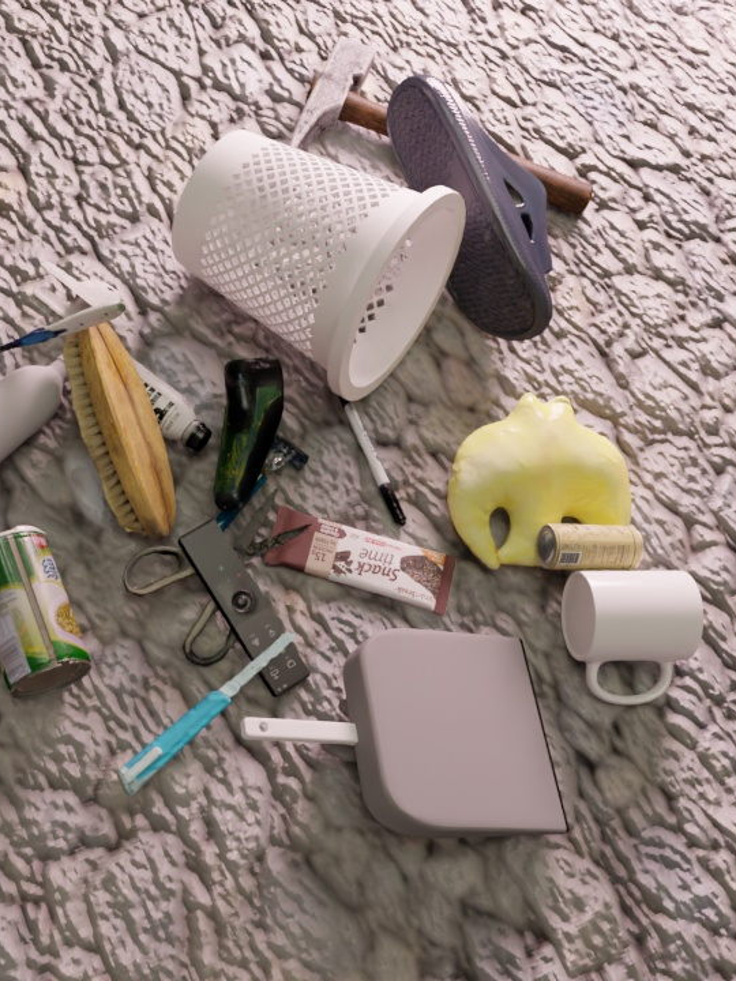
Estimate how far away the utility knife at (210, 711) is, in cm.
97.5
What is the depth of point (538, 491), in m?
1.046
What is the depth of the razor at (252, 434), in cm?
106.2
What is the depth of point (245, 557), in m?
1.020
